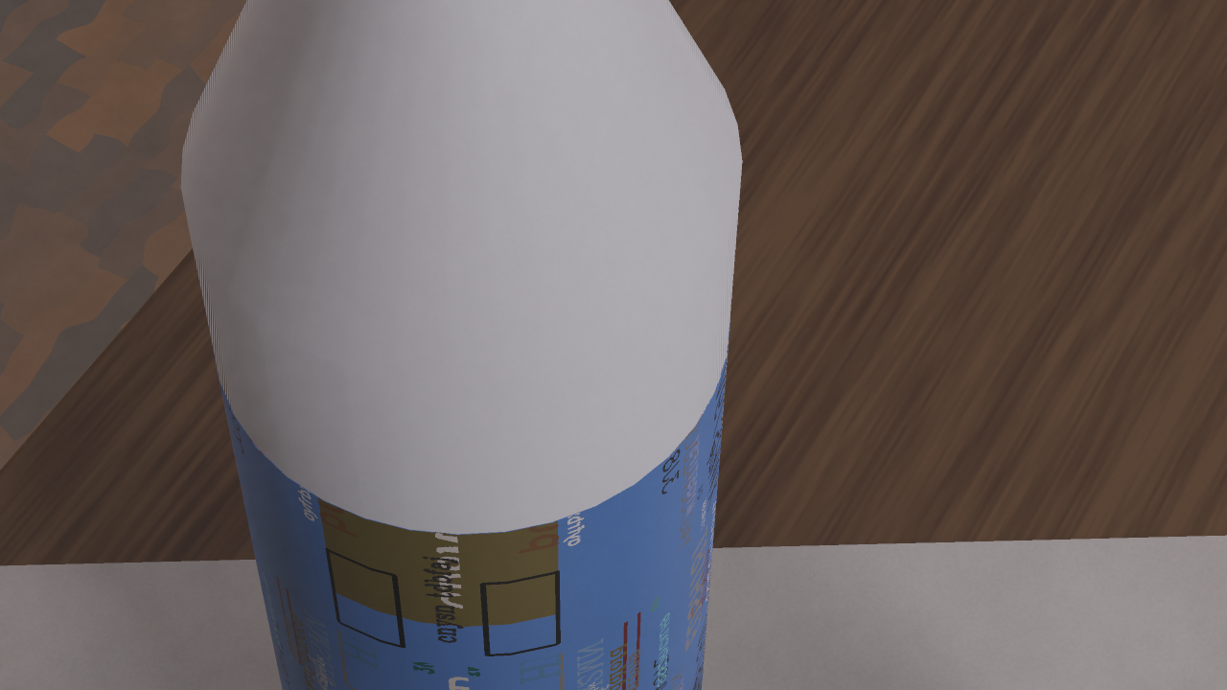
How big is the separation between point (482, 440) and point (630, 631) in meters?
0.068

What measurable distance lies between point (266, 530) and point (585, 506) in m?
0.056

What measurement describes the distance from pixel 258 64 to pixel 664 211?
5.4cm

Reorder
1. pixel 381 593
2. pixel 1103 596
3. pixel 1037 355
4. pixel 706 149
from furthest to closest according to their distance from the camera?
pixel 1037 355
pixel 1103 596
pixel 381 593
pixel 706 149

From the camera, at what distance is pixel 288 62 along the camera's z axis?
0.997ft

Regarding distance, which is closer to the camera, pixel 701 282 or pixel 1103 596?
pixel 701 282

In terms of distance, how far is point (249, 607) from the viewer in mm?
511

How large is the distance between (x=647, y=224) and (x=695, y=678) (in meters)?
0.136

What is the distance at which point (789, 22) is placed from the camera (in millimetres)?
609

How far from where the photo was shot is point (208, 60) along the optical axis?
186.7 cm

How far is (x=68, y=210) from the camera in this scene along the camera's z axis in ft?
5.843

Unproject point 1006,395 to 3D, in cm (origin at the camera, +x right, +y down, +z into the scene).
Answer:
(8.6, 1.1, 54.4)

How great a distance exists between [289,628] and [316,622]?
1.4 centimetres

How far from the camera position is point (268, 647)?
0.505m

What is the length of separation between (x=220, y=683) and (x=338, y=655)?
121mm

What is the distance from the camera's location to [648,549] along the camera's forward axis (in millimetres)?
369

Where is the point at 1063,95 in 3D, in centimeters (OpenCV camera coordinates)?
(10.7, -6.0, 59.6)

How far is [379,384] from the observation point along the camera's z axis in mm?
319

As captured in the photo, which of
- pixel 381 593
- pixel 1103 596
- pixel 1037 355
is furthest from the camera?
pixel 1037 355

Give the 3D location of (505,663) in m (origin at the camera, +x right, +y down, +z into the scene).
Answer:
(-0.016, 0.048, 0.375)

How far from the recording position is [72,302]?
1.732 m

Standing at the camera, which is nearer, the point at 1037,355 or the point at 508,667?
the point at 508,667

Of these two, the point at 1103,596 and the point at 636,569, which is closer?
the point at 636,569
